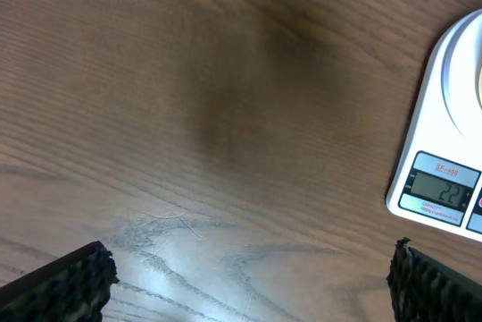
[request] How far must the jaws travel forward to reach the level of the scale at (x=462, y=190), in millimeters? Answer in JSON.
[reply] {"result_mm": 156}
[request] How far does the scale at (x=462, y=190) sit to either side of the jaws, in millimeters? Answer in JSON. Count right as positive.
[reply] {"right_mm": 193}
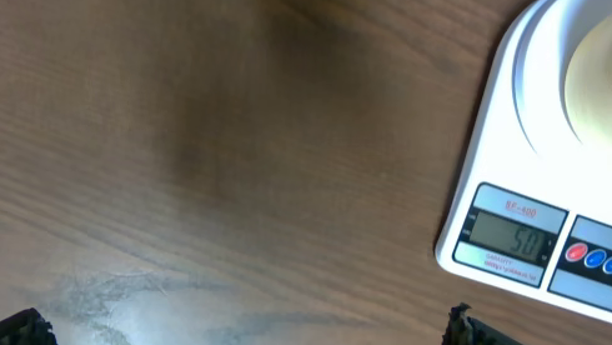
[request] How far must the jaws travel forward to reach the level of the scale at (x=542, y=238), in millimeters? Answer in JSON.
[reply] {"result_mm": 157}
[request] How far does the scale at (x=542, y=238) sit to either side of the jaws, in millimeters? Answer in JSON. Use signs: + is right.
[reply] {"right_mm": 194}
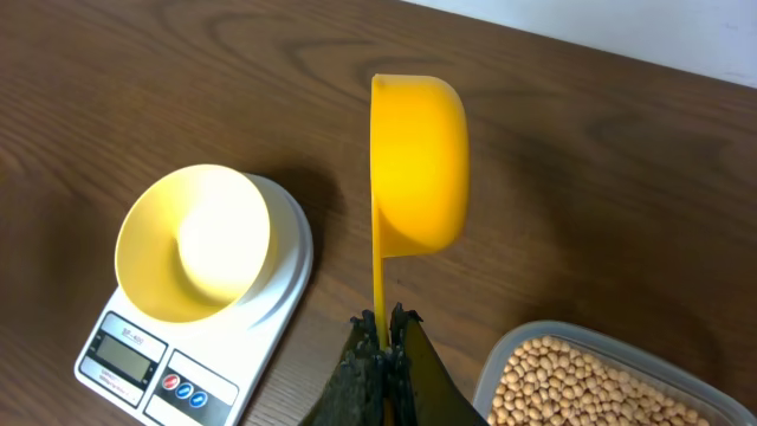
[request] How far must the jaws travel forward to reach the level of the yellow scoop at (x=419, y=135), in millimeters? Answer in JSON.
[reply] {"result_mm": 34}
[request] How far does the pale yellow bowl at (x=195, y=253) sit to either side of the jaws, in millimeters? Answer in JSON. Use signs: + is right.
[reply] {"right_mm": -150}
